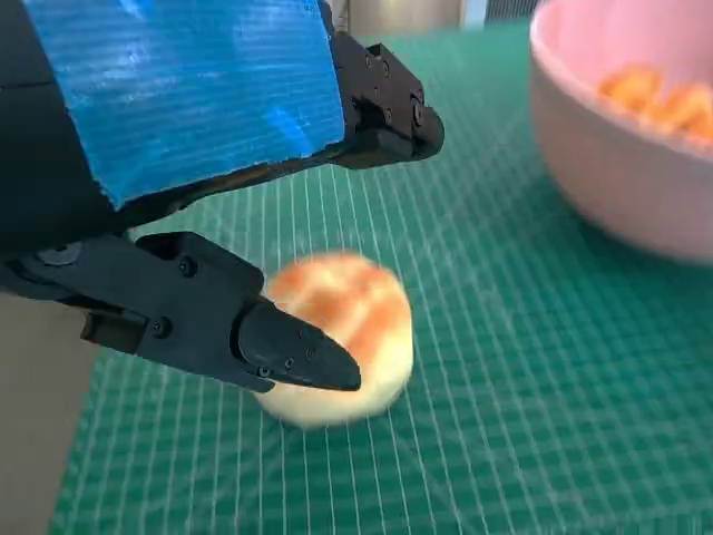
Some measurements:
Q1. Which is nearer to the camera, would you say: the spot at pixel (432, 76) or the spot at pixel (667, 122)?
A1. The spot at pixel (667, 122).

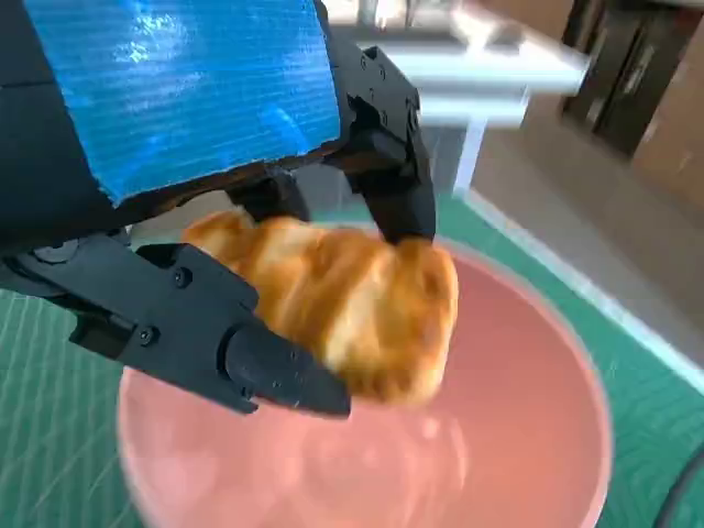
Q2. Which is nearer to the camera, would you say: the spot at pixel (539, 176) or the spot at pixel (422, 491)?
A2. The spot at pixel (422, 491).

